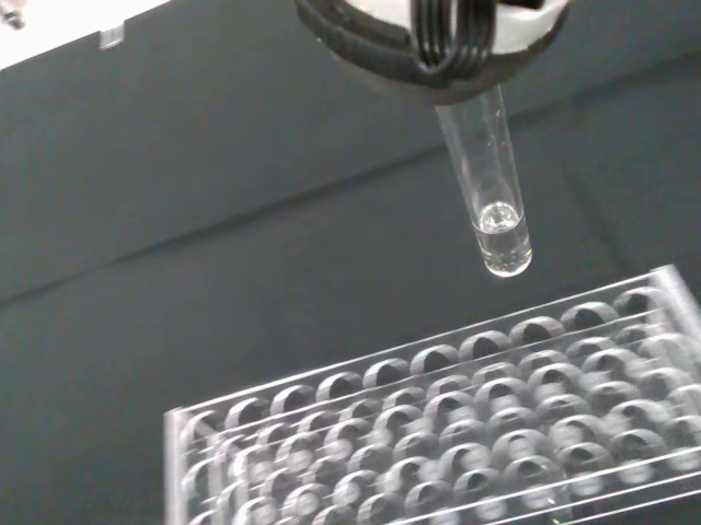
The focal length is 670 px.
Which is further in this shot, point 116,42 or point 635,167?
point 116,42

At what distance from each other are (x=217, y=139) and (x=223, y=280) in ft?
0.490

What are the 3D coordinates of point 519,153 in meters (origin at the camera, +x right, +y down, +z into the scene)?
(0.114, -0.076, 0.460)

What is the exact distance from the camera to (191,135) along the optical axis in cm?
57.9

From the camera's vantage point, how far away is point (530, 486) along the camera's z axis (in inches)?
13.16

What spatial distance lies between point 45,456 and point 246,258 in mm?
183

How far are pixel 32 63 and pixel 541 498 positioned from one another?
67.8 centimetres

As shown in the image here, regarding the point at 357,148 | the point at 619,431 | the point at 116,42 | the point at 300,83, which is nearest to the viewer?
the point at 619,431

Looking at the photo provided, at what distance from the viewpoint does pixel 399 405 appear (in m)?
0.374

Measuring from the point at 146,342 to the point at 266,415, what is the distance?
134 millimetres

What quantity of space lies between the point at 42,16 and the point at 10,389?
2.279 meters

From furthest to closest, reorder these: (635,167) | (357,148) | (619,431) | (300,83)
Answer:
(300,83)
(357,148)
(635,167)
(619,431)

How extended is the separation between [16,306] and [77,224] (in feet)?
0.264

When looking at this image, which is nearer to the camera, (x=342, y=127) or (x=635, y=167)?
(x=635, y=167)

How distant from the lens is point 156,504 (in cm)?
39.4

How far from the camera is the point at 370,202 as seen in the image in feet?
1.557

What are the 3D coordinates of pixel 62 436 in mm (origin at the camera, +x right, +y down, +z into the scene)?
(-190, 114, 442)

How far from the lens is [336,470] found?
36.5 cm

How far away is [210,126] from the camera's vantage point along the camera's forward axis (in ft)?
1.897

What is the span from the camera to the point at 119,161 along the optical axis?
0.588 meters

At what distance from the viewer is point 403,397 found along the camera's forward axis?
37.6 cm

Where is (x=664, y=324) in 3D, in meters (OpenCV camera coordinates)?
(0.155, 0.031, 0.338)

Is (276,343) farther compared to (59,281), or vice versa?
(59,281)
